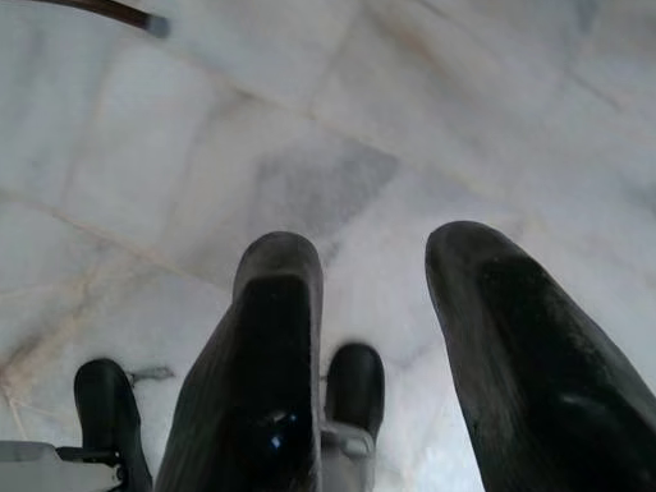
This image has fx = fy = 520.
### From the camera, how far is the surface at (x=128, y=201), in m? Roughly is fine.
0.66 metres

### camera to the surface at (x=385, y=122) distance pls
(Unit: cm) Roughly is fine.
66 centimetres

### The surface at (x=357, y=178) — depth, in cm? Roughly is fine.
65 centimetres

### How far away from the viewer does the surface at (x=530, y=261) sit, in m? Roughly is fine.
0.08 metres

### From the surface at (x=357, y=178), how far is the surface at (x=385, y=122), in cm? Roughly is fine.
8 centimetres

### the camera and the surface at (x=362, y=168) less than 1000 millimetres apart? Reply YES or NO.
YES

